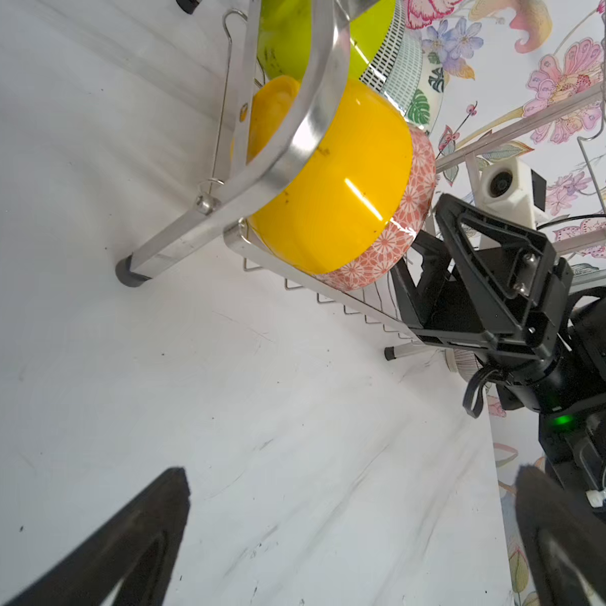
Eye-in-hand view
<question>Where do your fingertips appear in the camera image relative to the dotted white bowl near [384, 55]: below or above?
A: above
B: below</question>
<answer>B</answer>
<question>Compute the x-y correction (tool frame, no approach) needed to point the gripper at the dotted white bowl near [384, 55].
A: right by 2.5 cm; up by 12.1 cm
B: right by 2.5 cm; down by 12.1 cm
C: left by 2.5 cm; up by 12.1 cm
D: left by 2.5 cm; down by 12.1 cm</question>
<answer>A</answer>
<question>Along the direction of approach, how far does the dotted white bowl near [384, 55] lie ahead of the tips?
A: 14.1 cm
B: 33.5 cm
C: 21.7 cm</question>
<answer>C</answer>
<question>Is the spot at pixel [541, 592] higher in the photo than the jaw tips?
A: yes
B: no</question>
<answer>B</answer>
